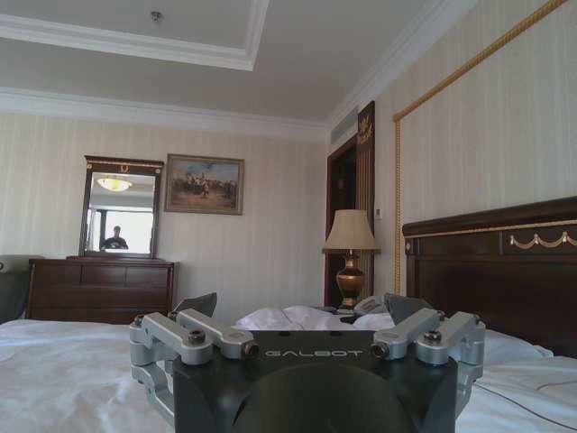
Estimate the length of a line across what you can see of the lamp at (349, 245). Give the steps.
Actual size ≈ 57.8 cm
Endpoints: (338, 210), (362, 286)
Size in the image = √((362 − 338)² + (286 − 210)²) = 80 px
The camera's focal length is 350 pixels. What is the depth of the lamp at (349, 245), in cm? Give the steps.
Distance from the camera = focal length × actual size / size in the image = 350 × 57.8 / 80 = 252.9 cm
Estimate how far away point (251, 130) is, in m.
3.897
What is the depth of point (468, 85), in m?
1.805
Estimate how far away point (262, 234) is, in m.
3.810
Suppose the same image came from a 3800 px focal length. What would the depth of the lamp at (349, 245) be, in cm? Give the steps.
Distance from the camera = focal length × actual size / size in the image = 3800 × 57.8 / 80 = 2745.5 cm
